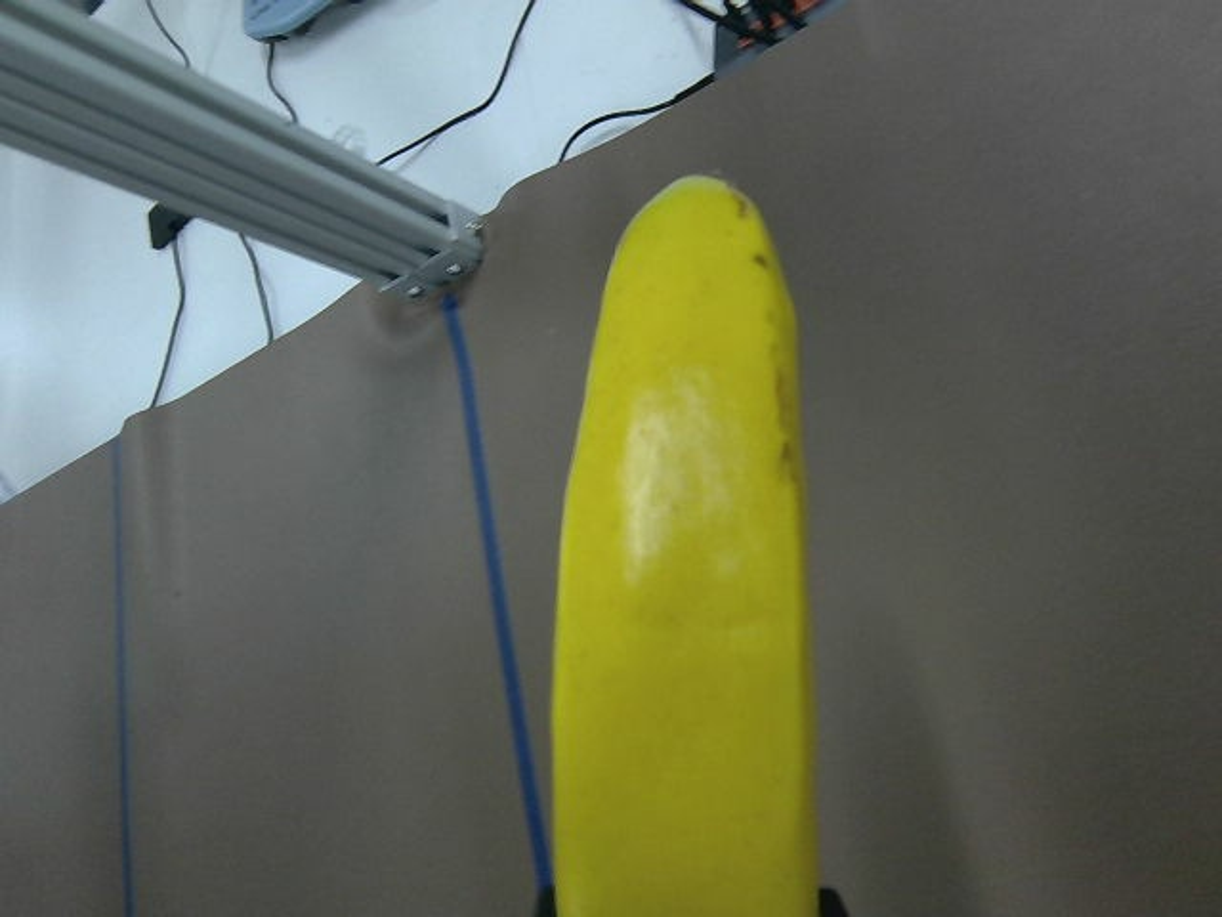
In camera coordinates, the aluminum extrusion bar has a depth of 34.5 cm.
